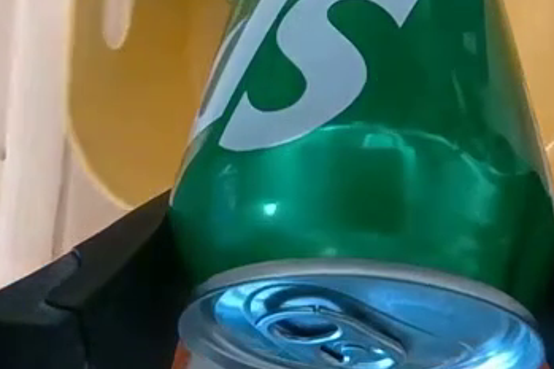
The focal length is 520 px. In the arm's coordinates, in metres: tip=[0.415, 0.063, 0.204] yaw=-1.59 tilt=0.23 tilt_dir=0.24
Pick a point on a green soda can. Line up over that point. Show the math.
Green soda can: at (367, 220)
Where the gripper would land: (353, 209)
Offset right in the picture: about 0.001 m
Offset up in the picture: about 0.011 m (as if seen from straight overhead; perspective puts the point's pixel below the landing spot)
Picture right, in the arm's axes = (cos(yaw), sin(yaw)) = (cos(-1.59), sin(-1.59)) = (-0.019, -1.000)
Picture up, in the arm's axes = (-sin(yaw), cos(yaw)) = (1.000, -0.019)
Move = offset right * picture right + offset up * picture up = 0.001 * (-0.019, -1.000) + 0.011 * (1.000, -0.019) = (0.011, -0.001) m
New position = tip + move = (0.415, 0.063) + (0.011, -0.001) = (0.426, 0.062) m
Length of the move = sqrt(0.011^2 + (-0.001)^2) = 0.011 m
Lined up to begin with (within 0.02 m)? 0.011 < 0.02, so yes
